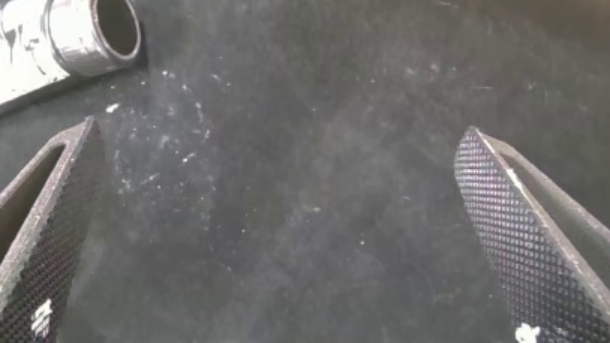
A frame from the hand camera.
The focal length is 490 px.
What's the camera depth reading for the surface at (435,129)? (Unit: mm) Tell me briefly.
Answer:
Roughly 268 millimeters.
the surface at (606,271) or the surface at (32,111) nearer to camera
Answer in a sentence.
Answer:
I'd say the surface at (606,271).
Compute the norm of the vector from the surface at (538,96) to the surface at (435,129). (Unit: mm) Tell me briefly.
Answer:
Around 53 millimeters.
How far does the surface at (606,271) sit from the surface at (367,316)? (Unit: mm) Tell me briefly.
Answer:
About 188 millimeters.
